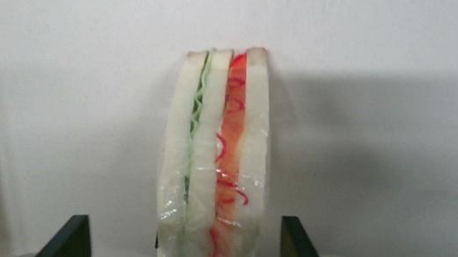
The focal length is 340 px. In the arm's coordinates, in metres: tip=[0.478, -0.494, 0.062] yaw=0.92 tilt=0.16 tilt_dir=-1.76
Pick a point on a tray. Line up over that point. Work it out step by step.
Tray: at (73, 33)
Spot straight below the gripper: (188, 221)
Gap right in the image ~ -0.082 m
Gap up in the image ~ 0.090 m
Image right, in the arm's axes = (cos(yaw), sin(yaw)) = (cos(0.92), sin(0.92)) = (0.606, 0.796)
Image up, in the arm's axes = (-sin(yaw), cos(yaw)) = (-0.796, 0.606)
Move = gap right * image right + gap up * image up = -0.082 * (0.606, 0.796) + 0.090 * (-0.796, 0.606) = (-0.121, -0.011) m
Target = tip + move = (0.478, -0.494) + (-0.121, -0.011) = (0.357, -0.505) m
Length of the move = sqrt((-0.121)**2 + (-0.011)**2) = 0.121 m
Lined up before the move (within 0.02 m)? 0.121 >= 0.02, so no
